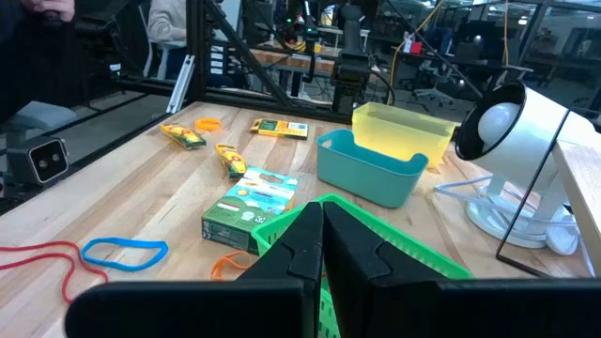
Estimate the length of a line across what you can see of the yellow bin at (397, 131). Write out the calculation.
Actual span: about 17.9 cm
Opposite edges: (352, 120), (446, 146)
Apparent span = sqrt((446 - 352)^2 + (146 - 120)^2) = 98 px
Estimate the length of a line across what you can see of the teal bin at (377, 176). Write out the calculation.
Actual span: about 14.3 cm
Opposite edges: (317, 152), (415, 184)
Apparent span = sqrt((415 - 317)^2 + (184 - 152)^2) = 103 px
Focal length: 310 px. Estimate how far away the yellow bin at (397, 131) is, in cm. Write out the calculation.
Distance from the camera = focal length * actual span / apparent span = 310 * 17.9 / 98 = 56.6 cm
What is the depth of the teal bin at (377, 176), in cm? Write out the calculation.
Distance from the camera = focal length * actual span / apparent span = 310 * 14.3 / 103 = 43.0 cm
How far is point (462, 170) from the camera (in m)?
0.57
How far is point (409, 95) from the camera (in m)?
3.68
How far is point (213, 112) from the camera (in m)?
0.71
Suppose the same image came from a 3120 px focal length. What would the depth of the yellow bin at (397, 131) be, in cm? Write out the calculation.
Distance from the camera = focal length * actual span / apparent span = 3120 * 17.9 / 98 = 569.9 cm
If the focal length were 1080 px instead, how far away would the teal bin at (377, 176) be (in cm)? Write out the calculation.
Distance from the camera = focal length * actual span / apparent span = 1080 * 14.3 / 103 = 149.9 cm
